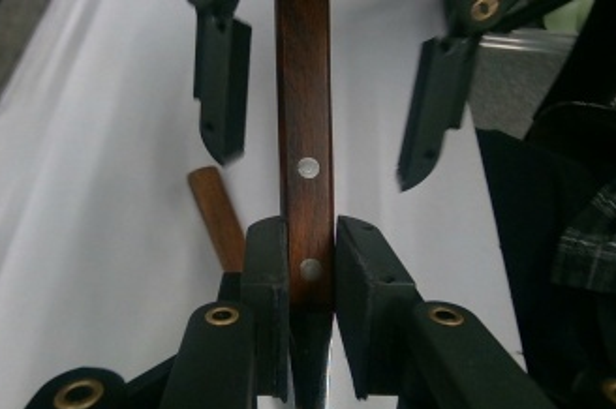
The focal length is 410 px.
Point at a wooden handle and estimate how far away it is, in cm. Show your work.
Position in the image: (207, 186)
Opposite edges: (207, 225), (235, 214)
Size in the image = √((235 - 207)² + (225 - 214)²) = 30 px
Actual size ≈ 1.4 cm
Depth = focal length · actual size / size in the image = 410 · 1.4 / 30 = 19.1 cm
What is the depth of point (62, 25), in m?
0.252
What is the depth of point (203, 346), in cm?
6.3
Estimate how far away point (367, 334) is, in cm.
7.4
